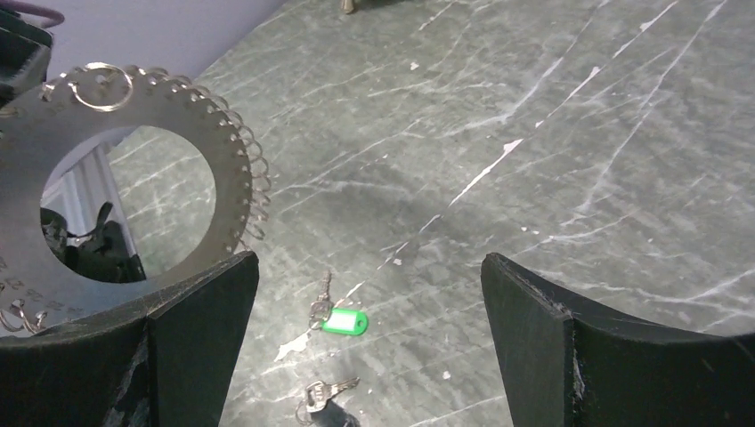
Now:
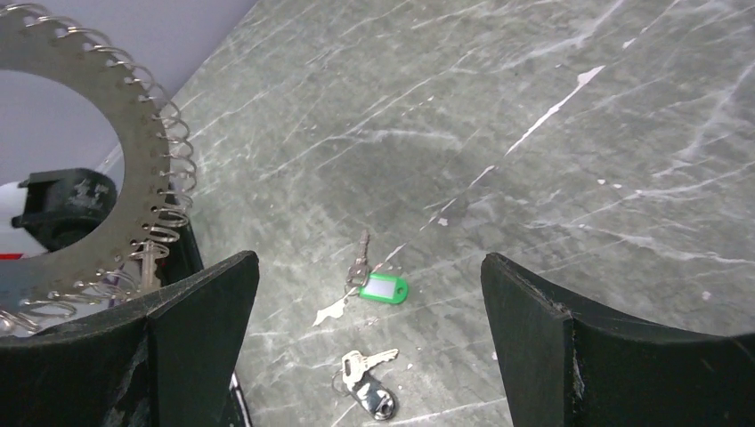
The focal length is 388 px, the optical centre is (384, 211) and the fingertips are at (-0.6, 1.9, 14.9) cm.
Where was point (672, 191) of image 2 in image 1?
[574, 237]
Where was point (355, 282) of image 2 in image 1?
[318, 317]
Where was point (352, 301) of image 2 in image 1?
[314, 334]
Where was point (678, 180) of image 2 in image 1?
[578, 228]
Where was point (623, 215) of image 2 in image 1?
[541, 255]
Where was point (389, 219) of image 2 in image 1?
[349, 259]
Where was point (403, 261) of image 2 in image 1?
[363, 296]
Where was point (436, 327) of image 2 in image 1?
[393, 354]
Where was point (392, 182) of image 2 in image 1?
[351, 227]
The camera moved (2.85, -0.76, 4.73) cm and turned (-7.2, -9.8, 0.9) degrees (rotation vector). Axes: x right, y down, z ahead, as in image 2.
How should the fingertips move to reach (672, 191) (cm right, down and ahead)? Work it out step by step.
Same point in image 1: (574, 237)
Lens distortion: small
Corrected for the turn = (574, 237) rotated by (7.2, 9.8, -0.9) degrees = (665, 184)
Disparity in x = 665 − 672 = -7 px, too small to triangulate
Estimated depth ≈ 25.3 cm
Right of the camera ≈ 19.1 cm
Down from the camera ≈ -1.3 cm
From the fingertips = (right, down, depth) − fingertips = (19.1, -1.3, 25.3) − (-0.6, 1.9, 14.9) = (19.7, -3.2, 10.4) cm
Would the fingertips close on that exact spot? no
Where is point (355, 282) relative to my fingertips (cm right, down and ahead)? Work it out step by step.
Same point in image 1: (318, 317)
Lens distortion: small
Corrected for the turn = (318, 317) rotated by (7.2, 9.8, -0.9) degrees = (387, 265)
Disparity in x = 387 − 355 = 32 px
Pixels from centre = 387 − 384 = 3 px
Depth = (focal length × move right − pixels from centre × move ahead) ÷ disparity = (388 × 2.85 − 3 × 4.73) ÷ 32 = (1105.8 − 14.19) ÷ 32 = 1091.61 ÷ 32 = 34.1 cm
Right of the camera = (x − centre x) × depth ÷ focal length = (355 − 384) × 34.1 ÷ 388 = -2.5 cm
Down from the camera = (y − centre y) × depth ÷ focal length = (282 − 211) × 34.1 ÷ 388 = 6.2 cm
From the fingertips = (right, down, depth) − fingertips = (-2.5, 6.2, 34.1) − (-0.6, 1.9, 14.9) = (-1.9, 4.3, 19.2) cm
Would the fingertips close on that exact spot? no
